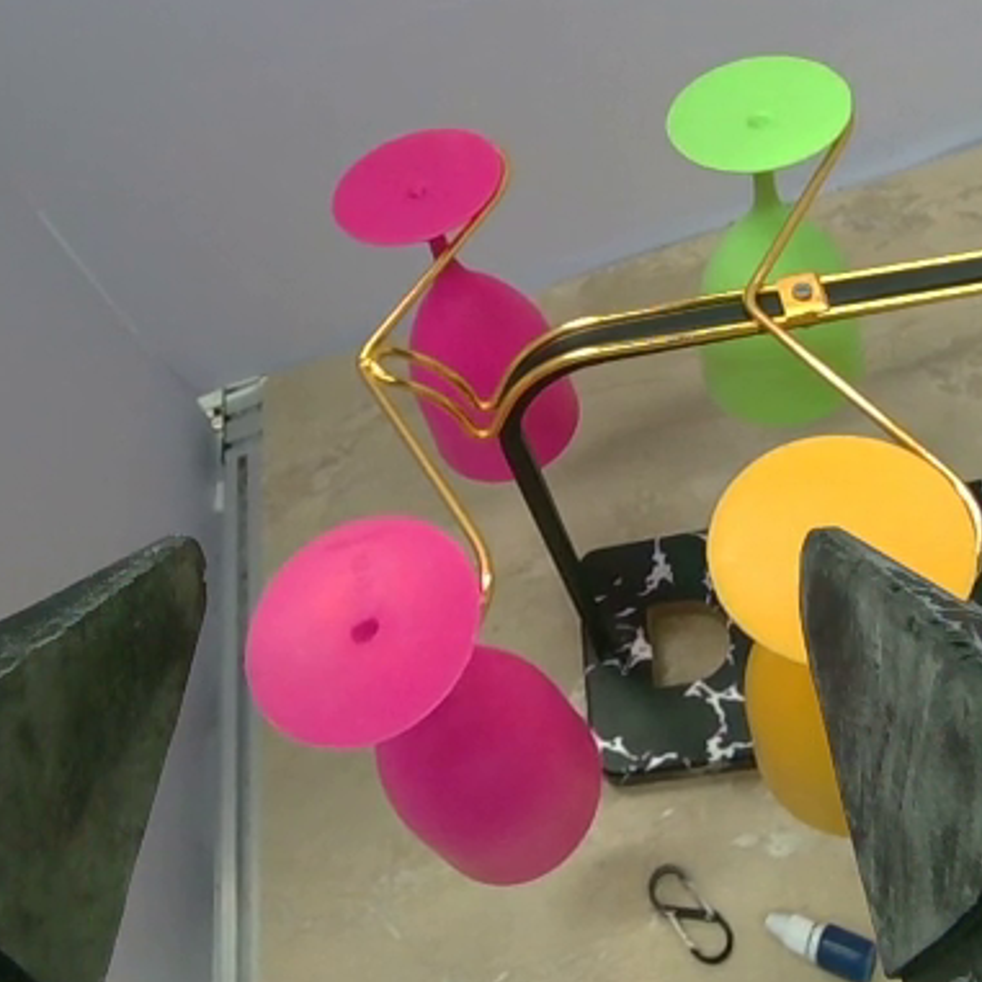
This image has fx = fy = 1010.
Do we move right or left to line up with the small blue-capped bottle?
right
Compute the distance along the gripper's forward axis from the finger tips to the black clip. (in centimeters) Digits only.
6.1
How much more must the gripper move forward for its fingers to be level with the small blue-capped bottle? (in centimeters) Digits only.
3.5
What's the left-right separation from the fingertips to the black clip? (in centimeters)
right: 6.8
